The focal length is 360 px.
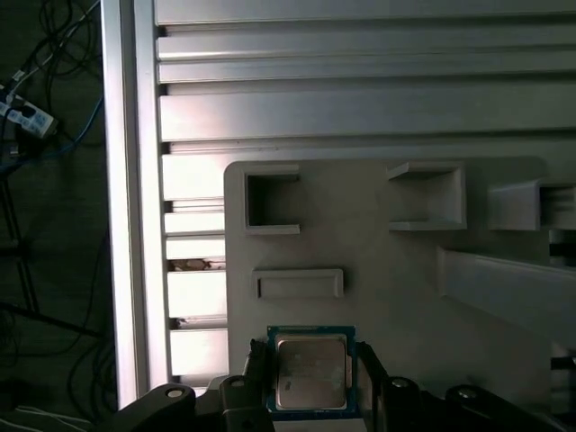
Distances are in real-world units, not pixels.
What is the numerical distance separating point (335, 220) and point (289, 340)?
0.11m

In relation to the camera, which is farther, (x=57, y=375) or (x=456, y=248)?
(x=57, y=375)

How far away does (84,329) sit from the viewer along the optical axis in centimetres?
103.3

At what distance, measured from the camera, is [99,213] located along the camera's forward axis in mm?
1071

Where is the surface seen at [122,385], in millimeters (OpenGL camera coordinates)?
(-112, -112, -239)

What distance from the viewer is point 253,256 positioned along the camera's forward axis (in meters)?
0.23

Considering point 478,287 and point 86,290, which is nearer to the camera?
point 478,287

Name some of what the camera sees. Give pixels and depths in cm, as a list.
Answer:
- cpu (310, 369): 14.5 cm
- grey parts tray (405, 288): 23.7 cm

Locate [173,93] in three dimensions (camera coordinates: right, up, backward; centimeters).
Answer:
(-7.9, 8.8, -24.3)

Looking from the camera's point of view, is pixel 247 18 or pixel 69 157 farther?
pixel 69 157

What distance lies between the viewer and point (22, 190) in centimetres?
106.7

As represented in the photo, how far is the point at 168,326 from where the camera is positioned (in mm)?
242

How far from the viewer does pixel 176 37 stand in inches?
9.46

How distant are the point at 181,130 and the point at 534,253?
253mm

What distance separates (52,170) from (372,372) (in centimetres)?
121.8

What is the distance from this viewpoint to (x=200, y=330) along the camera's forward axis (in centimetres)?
24.2

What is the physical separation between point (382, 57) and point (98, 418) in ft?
4.20

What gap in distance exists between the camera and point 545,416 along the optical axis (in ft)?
0.77
